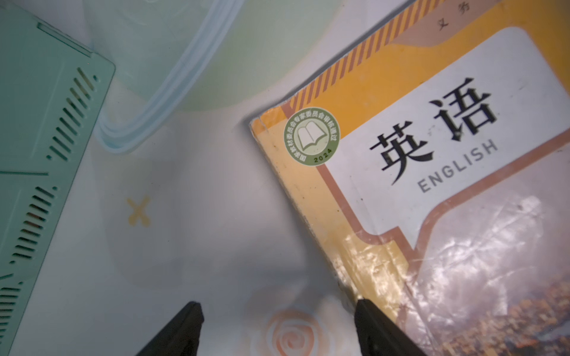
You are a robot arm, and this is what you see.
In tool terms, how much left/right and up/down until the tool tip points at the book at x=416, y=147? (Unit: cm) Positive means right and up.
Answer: [6.7, 5.9]
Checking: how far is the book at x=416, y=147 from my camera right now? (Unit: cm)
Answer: 9.8
